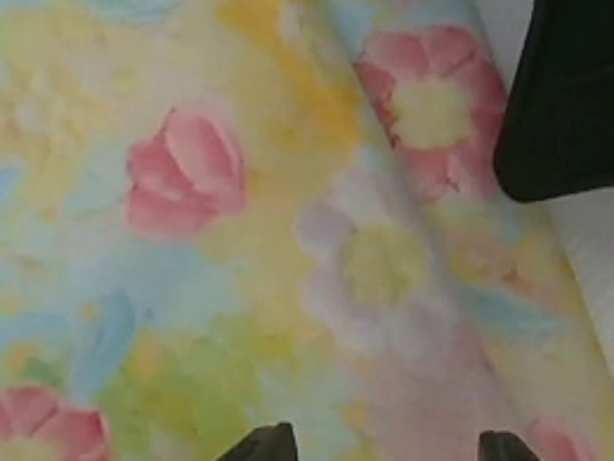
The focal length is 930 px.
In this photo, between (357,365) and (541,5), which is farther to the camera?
(357,365)

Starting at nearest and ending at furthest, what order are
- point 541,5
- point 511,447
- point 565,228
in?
point 511,447
point 541,5
point 565,228

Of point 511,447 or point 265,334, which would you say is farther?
point 265,334

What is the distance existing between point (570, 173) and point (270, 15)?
83mm

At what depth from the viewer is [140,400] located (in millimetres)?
234

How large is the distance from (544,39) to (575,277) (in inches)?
2.78

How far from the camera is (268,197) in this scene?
0.236 meters

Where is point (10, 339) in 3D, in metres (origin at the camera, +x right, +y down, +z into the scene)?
(-0.074, 0.028, 0.240)

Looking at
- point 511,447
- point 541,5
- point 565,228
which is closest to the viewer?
point 511,447

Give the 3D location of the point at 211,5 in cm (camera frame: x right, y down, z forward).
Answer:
(-2.2, -5.4, 23.7)

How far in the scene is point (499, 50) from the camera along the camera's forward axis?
0.234 m

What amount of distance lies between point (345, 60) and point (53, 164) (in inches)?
3.03

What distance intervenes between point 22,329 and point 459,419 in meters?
0.112

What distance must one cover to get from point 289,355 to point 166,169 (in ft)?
0.181

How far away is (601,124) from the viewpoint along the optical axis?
18.2 centimetres

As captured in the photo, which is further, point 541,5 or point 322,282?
point 322,282

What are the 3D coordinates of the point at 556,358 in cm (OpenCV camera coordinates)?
(6.4, 3.2, 22.9)

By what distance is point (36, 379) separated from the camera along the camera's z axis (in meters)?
0.238

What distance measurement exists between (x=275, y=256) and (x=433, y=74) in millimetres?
60

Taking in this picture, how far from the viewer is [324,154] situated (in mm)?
233

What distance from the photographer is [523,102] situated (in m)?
0.196

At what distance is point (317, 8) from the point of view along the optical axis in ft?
0.772

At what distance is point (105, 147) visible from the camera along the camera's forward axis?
0.788 feet
